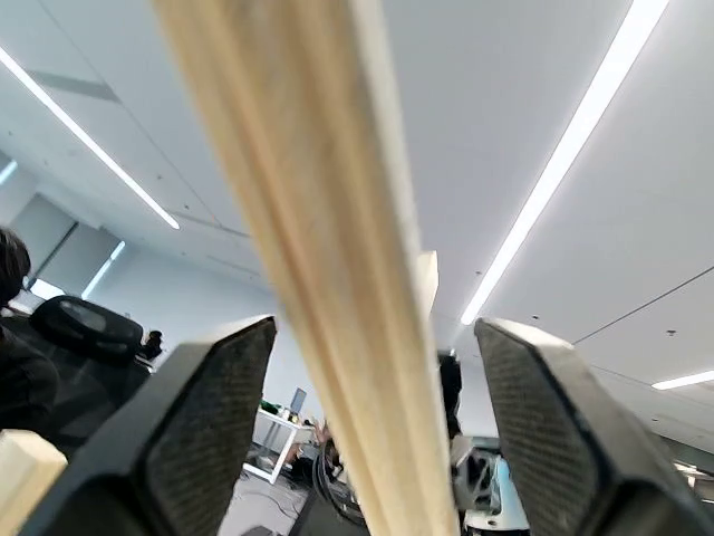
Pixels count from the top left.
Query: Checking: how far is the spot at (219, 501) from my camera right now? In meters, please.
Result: The estimated depth of the spot at (219, 501) from the camera is 0.066 m.
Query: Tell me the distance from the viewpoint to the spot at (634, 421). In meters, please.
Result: Seen from the camera, the spot at (634, 421) lies at a depth of 0.056 m.
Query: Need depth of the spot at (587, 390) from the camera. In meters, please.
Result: From the look of it, the spot at (587, 390) is 0.061 m from the camera.
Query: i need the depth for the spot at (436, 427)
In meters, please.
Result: In camera coordinates, the spot at (436, 427) has a depth of 0.096 m.
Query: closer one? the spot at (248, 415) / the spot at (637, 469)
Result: Looking at the spot at (248, 415) and the spot at (637, 469), the camera sits closer to the spot at (637, 469).
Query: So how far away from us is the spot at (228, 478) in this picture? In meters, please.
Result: Seen from the camera, the spot at (228, 478) lies at a depth of 0.069 m.
